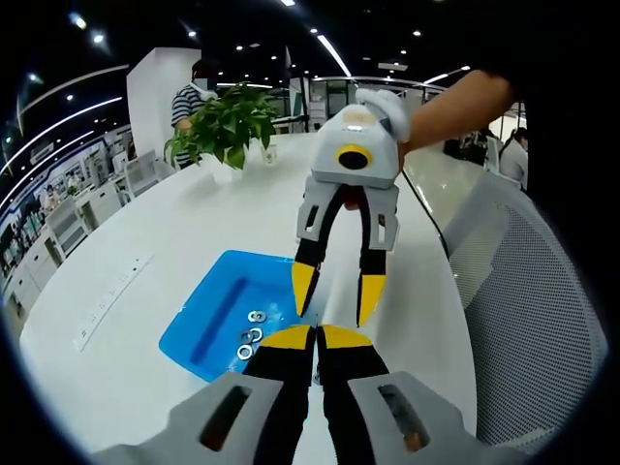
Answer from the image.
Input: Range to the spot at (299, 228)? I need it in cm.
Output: That's 18.9 cm.
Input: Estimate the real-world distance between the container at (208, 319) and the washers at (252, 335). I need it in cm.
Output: They're about 6.4 cm apart.
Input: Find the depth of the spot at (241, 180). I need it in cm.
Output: That's 67.2 cm.
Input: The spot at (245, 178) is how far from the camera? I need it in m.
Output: Around 0.684 m.
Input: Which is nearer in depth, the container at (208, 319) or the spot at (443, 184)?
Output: The container at (208, 319), by the look of it.
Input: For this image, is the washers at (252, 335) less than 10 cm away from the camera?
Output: No
